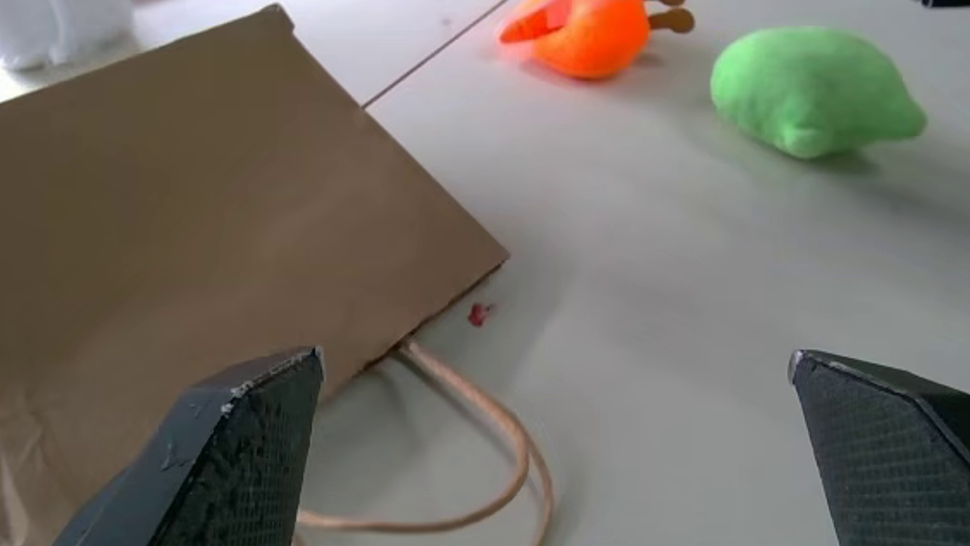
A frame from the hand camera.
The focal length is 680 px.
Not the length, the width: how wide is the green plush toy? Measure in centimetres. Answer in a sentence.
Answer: For the green plush toy, the width is 9.7 centimeters.
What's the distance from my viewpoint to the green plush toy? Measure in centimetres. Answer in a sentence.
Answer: The estimated depth of the green plush toy from the camera is 33.5 centimeters.
